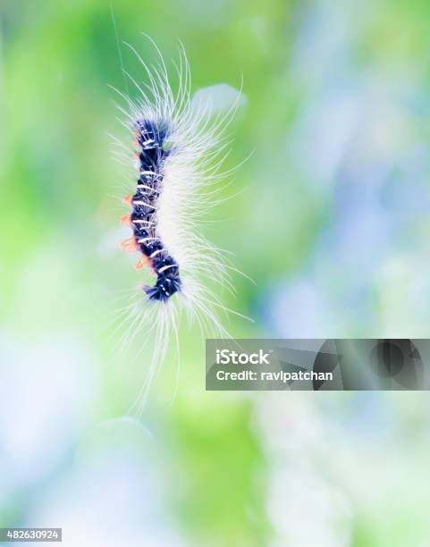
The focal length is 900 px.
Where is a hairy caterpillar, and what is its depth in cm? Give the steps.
Position in the image: (173, 206)
Opposite edges: (147, 386), (181, 48)
Span in the image = sqrt((181 - 147)^2 + (386 - 48)^2) = 340 px
Real span ≈ 4.7 cm
Depth = focal length * real span / span in the image = 900 * 4.7 / 340 = 12.4 cm
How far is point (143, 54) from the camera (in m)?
0.12
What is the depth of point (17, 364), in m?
0.12
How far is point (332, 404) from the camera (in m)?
0.12
